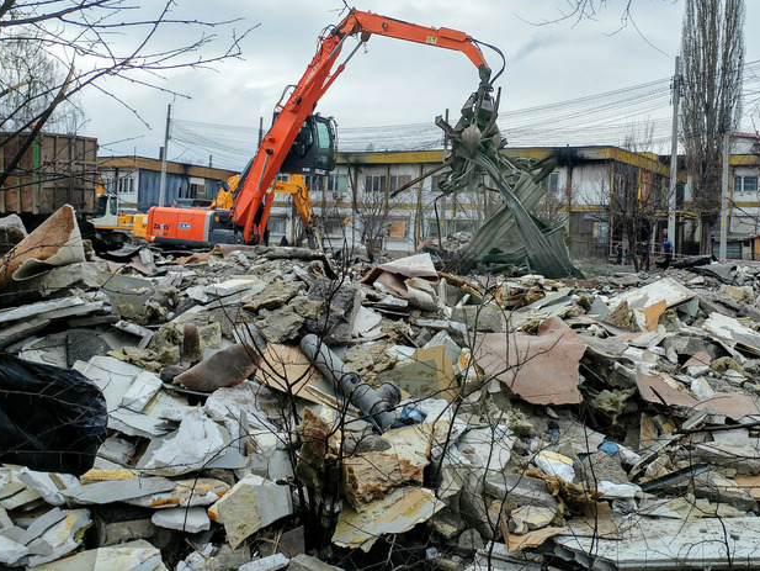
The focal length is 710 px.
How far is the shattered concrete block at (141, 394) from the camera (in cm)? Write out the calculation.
Edge pixels: (155, 374), (130, 410)
Physical size ≈ 28.7 cm
Size in pixels = sqrt((155 - 130)^2 + (410 - 374)^2) = 44 px
Distance from the camera = focal length * physical size / size in pixels = 710 * 28.7 / 44 = 463.1 cm
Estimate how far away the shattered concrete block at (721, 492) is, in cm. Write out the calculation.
Edge pixels: (693, 482), (757, 502)
Physical size ≈ 37.4 cm
Size in pixels = sqrt((757 - 693)^2 + (502 - 482)^2) = 67 px
Distance from the camera = focal length * physical size / size in pixels = 710 * 37.4 / 67 = 396.3 cm
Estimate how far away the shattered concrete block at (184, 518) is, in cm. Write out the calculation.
Edge pixels: (151, 521), (210, 519)
Physical size ≈ 28.1 cm
Size in pixels = sqrt((210 - 151)^2 + (521 - 519)^2) = 59 px
Distance from the camera = focal length * physical size / size in pixels = 710 * 28.1 / 59 = 338.2 cm
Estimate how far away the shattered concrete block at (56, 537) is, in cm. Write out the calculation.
Edge pixels: (27, 566), (89, 510)
Physical size ≈ 37.8 cm
Size in pixels = sqrt((89 - 27)^2 + (566 - 510)^2) = 84 px
Distance from the camera = focal length * physical size / size in pixels = 710 * 37.8 / 84 = 319.5 cm
